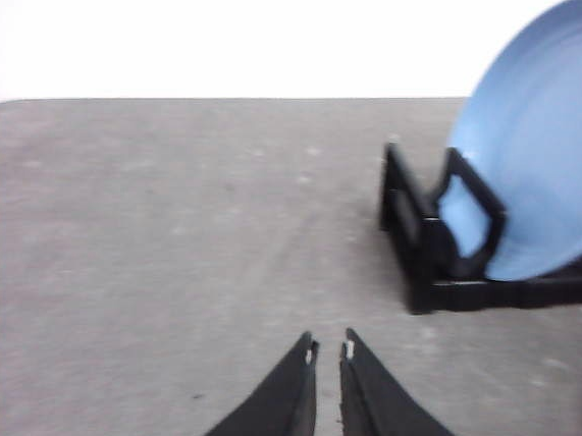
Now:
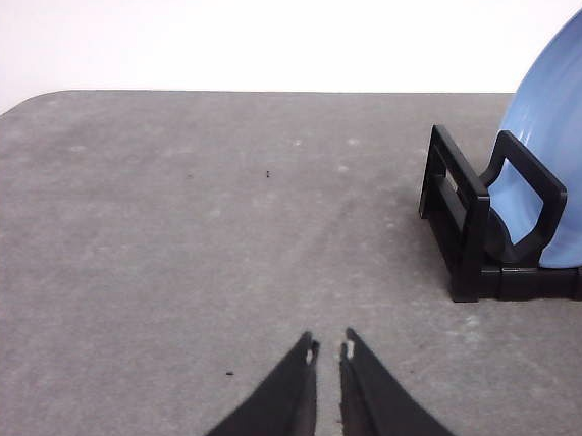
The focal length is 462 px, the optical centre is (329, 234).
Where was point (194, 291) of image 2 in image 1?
[160, 314]
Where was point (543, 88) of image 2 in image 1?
[490, 105]
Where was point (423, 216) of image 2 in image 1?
[382, 228]
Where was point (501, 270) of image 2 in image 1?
[452, 283]
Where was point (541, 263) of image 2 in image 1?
[490, 276]
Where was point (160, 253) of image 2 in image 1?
[124, 275]
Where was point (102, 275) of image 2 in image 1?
[65, 300]
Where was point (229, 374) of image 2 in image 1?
[198, 397]
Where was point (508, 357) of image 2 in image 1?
[459, 366]
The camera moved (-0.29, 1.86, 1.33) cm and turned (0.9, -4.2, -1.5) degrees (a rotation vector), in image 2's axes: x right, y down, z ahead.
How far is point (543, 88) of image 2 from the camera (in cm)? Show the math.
Same point in image 1: (490, 105)
Lens distortion: small
With the camera's turn undone = (490, 105) rotated by (-0.9, 4.2, 1.5) degrees = (532, 114)
Parallax in y = 114 - 88 = 26 px
Pixels from centre = 114 - 234 = -120 px
Depth = (focal length × move down - pixels from centre × move ahead) / parallax = (462 × 1.86 - (-120) × 1.33) / 26 = (859.32 - (-159.6)) / 26 = 1018.92 / 26 = 39.2 cm
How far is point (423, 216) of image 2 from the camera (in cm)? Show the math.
Same point in image 1: (382, 228)
Lens distortion: small
With the camera's turn undone = (382, 228) rotated by (-0.9, 4.2, 1.5) degrees = (417, 237)
Parallax in y = 237 - 216 = 21 px
Pixels from centre = 237 - 234 = 3 px
Depth = (focal length × move down - pixels from centre × move ahead) / parallax = (462 × 1.86 - 3 × 1.33) / 21 = (859.32 - 3.99) / 21 = 855.33 / 21 = 40.7 cm
